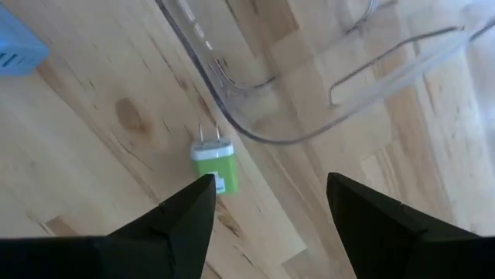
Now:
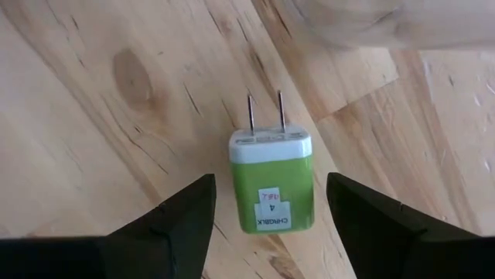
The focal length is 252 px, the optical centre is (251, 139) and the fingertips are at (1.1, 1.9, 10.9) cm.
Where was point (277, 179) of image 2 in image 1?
[216, 167]
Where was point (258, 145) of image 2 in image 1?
[206, 150]
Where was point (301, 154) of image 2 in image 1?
[228, 154]
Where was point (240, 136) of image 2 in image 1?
[195, 145]
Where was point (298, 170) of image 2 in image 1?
[227, 162]
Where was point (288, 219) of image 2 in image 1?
[223, 187]
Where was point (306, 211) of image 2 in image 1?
[233, 183]
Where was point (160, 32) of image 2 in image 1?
[145, 88]
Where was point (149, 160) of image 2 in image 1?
[141, 163]
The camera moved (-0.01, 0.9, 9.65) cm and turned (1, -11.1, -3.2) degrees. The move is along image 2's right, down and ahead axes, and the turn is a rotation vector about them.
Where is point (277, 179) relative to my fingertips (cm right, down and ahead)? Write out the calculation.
In image 1: (216, 167)
Lens distortion: small, but the parallax is too slight for a reliable depth
Depth by eye ≈ 9.4 cm
Right of the camera = (x - centre x) · depth / focal length = (277 - 251) · 9.4 / 252 = 1.0 cm
Down from the camera = (y - centre y) · depth / focal length = (179 - 139) · 9.4 / 252 = 1.5 cm
From the fingertips = (right, down, depth) - fingertips = (1.0, 1.5, 9.4) - (1.1, 1.9, 10.9) = (-0.1, -0.4, -1.5) cm
Would closing now pinch that exact spot? yes
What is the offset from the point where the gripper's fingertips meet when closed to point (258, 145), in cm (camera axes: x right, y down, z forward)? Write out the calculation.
In image 1: (206, 150)
Lens distortion: small
With the camera's turn undone = (206, 150) rotated by (-1, 11.1, 3.2) degrees = (255, 153)
Shift in y = 153 - 145 = 8 px, too small to triangulate
Depth by eye ≈ 9.3 cm
Right of the camera = (x - centre x) · depth / focal length = (258 - 251) · 9.3 / 252 = 0.3 cm
Down from the camera = (y - centre y) · depth / focal length = (145 - 139) · 9.3 / 252 = 0.2 cm
From the fingertips = (right, down, depth) - fingertips = (0.3, 0.2, 9.3) - (1.1, 1.9, 10.9) = (-0.8, -1.7, -1.6) cm
Would closing now pinch that exact spot? no
